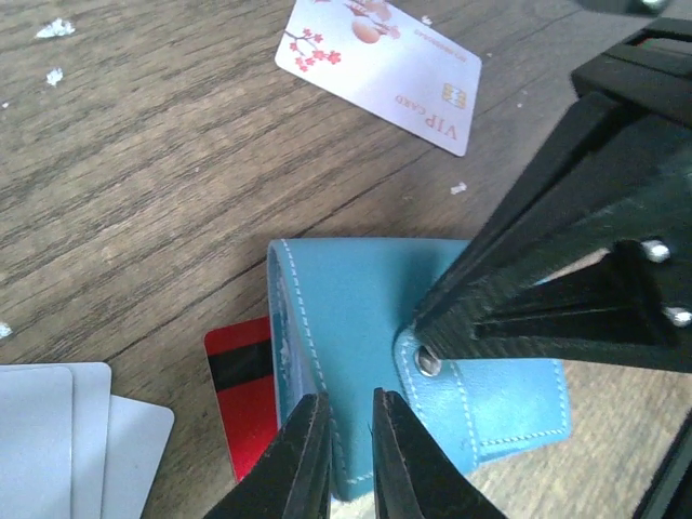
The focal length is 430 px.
what is distance of the spot at pixel [260, 290] to the camera
I need it in millimetres.
136
Does the spot at pixel [402, 340] appear deeper in the image than the spot at pixel [550, 41]? Return a boolean.
False
Estimate how far from the lens the spot at pixel [218, 37] is. I need it in millimetres.
147
